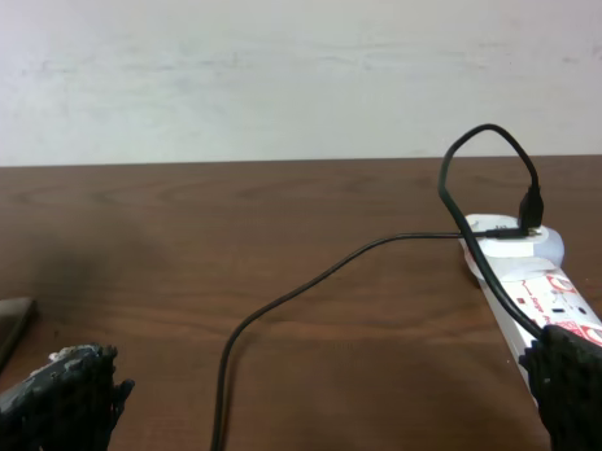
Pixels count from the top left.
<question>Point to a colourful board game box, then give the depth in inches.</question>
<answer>No colourful board game box in this image</answer>
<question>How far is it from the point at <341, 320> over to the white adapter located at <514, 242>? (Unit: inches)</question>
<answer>5.9</answer>
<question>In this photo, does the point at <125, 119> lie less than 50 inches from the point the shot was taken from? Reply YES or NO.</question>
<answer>YES</answer>
